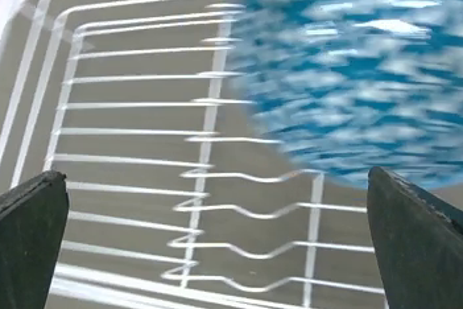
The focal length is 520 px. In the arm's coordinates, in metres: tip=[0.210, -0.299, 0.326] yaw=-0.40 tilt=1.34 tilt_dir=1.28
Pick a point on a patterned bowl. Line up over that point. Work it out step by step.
Patterned bowl: at (429, 66)
Going straight down, the gripper lands at: (375, 293)
Error right in the picture ≈ 0.064 m
Error up in the picture ≈ 0.065 m
Picture right, in the arm's axes = (cos(yaw), sin(yaw)) = (cos(-0.40), sin(-0.40)) = (0.921, -0.389)
Picture up, in the arm's axes = (-sin(yaw), cos(yaw)) = (0.389, 0.921)
Move = error right · picture right + error up · picture up = 0.064 · (0.921, -0.389) + 0.065 · (0.389, 0.921) = (0.084, 0.035) m
Goal = tip + move = (0.210, -0.299) + (0.084, 0.035) = (0.294, -0.264) m
Length of the move = √(0.084² + 0.035²) = 0.091 m
Lined up before the move (within 0.02 m)? 0.091 ≥ 0.02, so no
